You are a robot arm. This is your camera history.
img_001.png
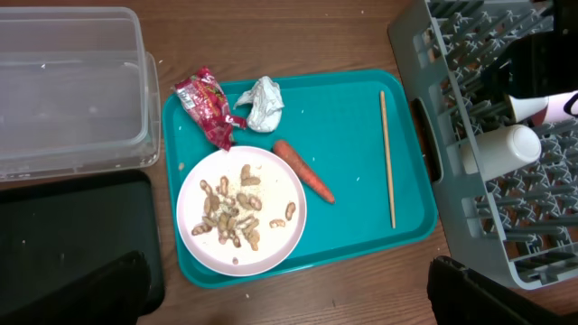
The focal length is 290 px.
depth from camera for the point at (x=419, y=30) ~49.0 cm.
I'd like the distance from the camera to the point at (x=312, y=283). ~44.2 cm.
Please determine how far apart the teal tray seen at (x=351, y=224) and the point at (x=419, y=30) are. ~34.5 cm.
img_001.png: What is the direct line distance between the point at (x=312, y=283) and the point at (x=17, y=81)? ~52.8 cm.
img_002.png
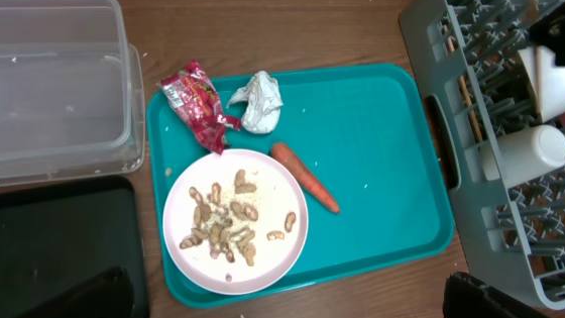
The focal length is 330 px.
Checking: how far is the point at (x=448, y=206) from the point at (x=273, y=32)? ~38.0 cm.
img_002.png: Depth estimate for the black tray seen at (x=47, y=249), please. ~40.0 cm.
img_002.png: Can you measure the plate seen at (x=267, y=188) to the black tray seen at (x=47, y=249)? ~28.1 cm.
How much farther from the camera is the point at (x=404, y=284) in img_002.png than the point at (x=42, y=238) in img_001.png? 7.1 cm.
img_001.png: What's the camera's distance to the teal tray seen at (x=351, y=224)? ~46.9 cm.
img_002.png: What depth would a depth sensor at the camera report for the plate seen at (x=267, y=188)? ~45.2 cm.
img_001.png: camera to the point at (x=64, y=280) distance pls ~38.4 cm.
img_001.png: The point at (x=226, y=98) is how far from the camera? ~47.7 cm.
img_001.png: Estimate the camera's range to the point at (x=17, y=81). ~42.5 cm.
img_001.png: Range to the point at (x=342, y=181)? ~48.2 cm.
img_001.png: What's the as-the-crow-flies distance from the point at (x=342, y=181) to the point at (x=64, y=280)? ~41.6 cm.
